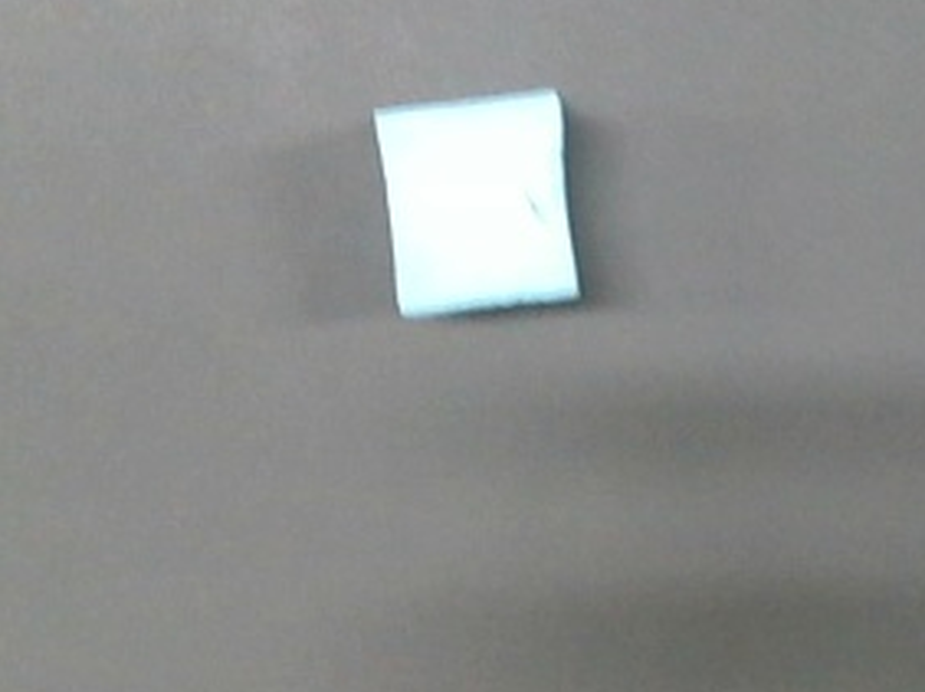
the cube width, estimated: 0.057 meters
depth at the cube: 0.402 meters
